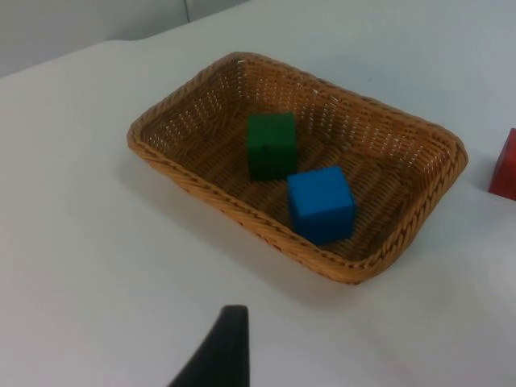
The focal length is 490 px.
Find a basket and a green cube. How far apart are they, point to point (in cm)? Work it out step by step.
Basket: pixel (186, 181), depth ≈ 45.5 cm
Green cube: pixel (272, 145), depth ≈ 48.1 cm
Gap across the image ≈ 8.7 cm
Depth gap = 48.1 - 45.5 = 2.6 cm
Straight-line distance = sqrt(gap across the image^2 + depth gap^2) = sqrt(8.7^2 + 2.6^2) = 9.1 cm
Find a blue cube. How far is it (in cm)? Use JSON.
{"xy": [322, 204], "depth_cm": 42.9}
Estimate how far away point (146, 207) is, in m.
0.520
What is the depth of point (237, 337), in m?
0.115
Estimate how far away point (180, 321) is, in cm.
43.4
